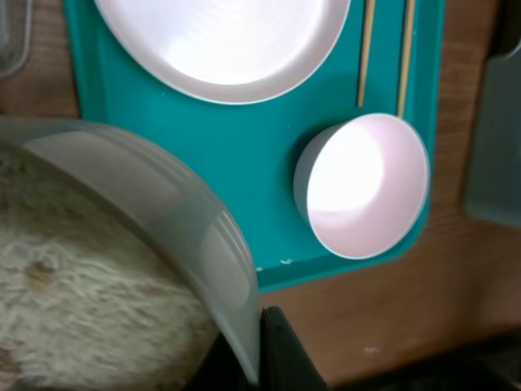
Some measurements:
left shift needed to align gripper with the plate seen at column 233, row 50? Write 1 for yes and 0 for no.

1

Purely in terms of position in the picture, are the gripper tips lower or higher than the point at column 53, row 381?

higher

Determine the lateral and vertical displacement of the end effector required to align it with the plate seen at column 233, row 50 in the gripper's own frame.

left by 18 millimeters; up by 55 millimeters

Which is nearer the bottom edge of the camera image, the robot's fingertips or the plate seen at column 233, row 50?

the robot's fingertips

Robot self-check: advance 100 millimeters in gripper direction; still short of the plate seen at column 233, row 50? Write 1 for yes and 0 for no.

1

